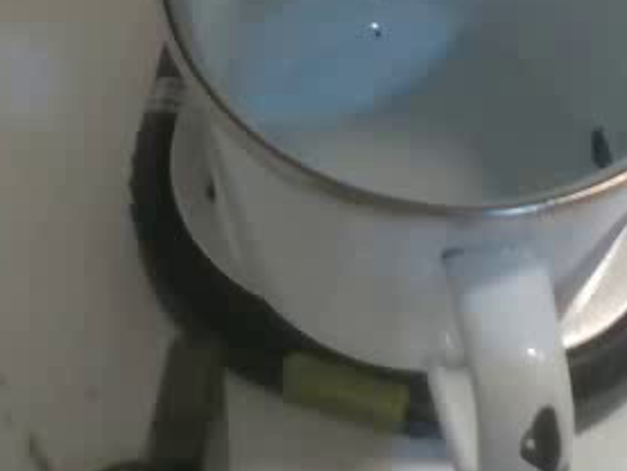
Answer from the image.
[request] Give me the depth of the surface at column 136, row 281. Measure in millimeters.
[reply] 283 mm
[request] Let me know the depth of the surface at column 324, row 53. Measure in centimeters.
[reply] 26.7 cm
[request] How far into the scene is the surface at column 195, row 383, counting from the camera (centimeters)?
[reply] 15.7 cm
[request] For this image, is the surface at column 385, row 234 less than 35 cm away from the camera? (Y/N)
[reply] Y
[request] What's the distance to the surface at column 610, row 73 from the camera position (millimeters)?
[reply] 244 mm
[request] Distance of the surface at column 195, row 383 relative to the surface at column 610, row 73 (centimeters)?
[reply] 11.8 cm
